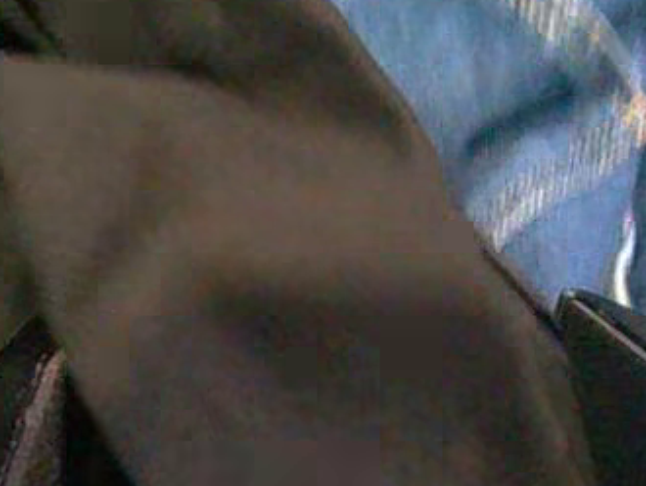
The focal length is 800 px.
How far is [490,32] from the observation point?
7.88 inches

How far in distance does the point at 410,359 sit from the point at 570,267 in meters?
0.107

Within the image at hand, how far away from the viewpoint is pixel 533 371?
0.105 m

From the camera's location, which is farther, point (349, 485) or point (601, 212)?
point (601, 212)

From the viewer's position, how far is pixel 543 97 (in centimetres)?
20.4

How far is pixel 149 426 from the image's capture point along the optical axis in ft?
0.282

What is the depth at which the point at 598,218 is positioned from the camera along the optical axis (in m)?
0.204

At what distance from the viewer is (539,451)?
102 millimetres

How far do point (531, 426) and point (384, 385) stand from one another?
0.019m

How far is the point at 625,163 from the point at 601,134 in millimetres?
10

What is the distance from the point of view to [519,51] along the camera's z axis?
0.201m

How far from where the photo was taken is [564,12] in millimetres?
199

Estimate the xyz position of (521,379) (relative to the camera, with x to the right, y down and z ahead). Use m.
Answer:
(0.025, 0.017, 0.104)

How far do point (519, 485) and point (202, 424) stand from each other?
0.041 meters

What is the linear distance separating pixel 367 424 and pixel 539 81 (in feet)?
0.432

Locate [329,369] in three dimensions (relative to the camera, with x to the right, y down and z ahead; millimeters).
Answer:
(1, 15, 97)

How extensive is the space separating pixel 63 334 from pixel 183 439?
18 millimetres

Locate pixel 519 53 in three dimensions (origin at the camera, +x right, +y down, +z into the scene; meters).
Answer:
(0.049, -0.047, 0.201)

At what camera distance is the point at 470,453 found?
101mm

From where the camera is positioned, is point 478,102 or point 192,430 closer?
point 192,430

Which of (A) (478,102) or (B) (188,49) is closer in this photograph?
(B) (188,49)
